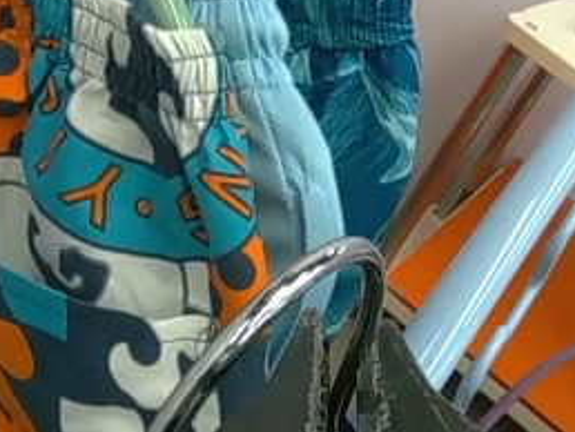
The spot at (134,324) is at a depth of 10.8 inches.
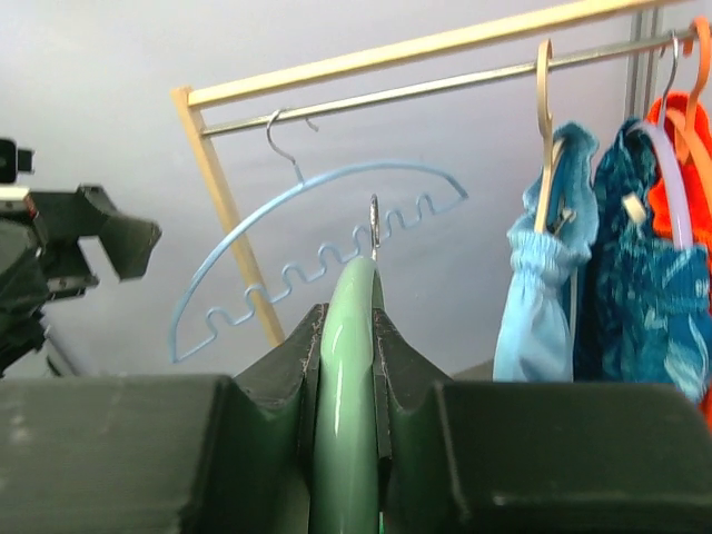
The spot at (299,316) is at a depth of 29.9 inches.
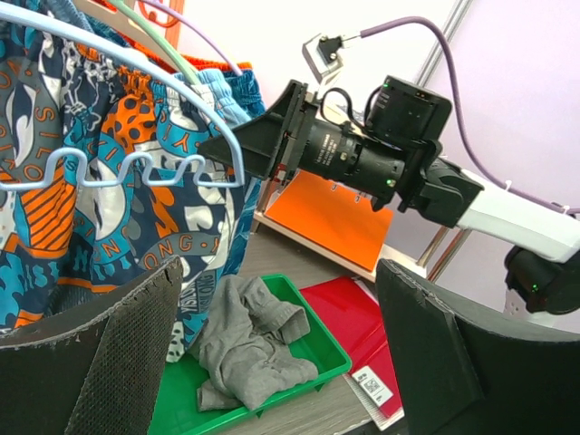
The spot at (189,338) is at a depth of 19.3 inches.
